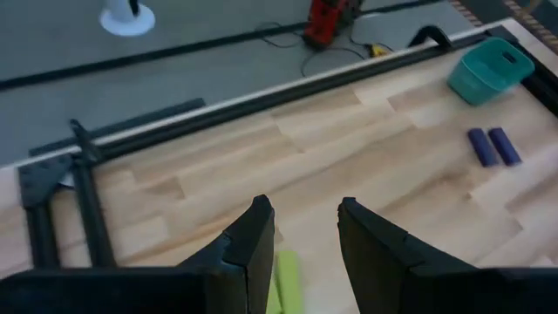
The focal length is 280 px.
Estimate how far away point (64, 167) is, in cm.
36.7
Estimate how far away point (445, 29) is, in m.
2.13
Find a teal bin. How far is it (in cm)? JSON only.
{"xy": [493, 68], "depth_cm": 62.7}
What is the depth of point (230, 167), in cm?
42.7
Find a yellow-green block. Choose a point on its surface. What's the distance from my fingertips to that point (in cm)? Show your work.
Where the fingertips would meet: at (307, 209), depth ≈ 11.0 cm
Yellow-green block: at (288, 274), depth ≈ 35.8 cm
Forward = object depth − fingertip depth = 35.8 − 11.0 = 24.8 cm
Right of the fingertips ≈ -0.2 cm
Down from the fingertips ≈ 12.6 cm
Total distance = √(forward² + right² + down²) = √(24.8² + (-0.2)² + 12.6²) = 27.8 cm
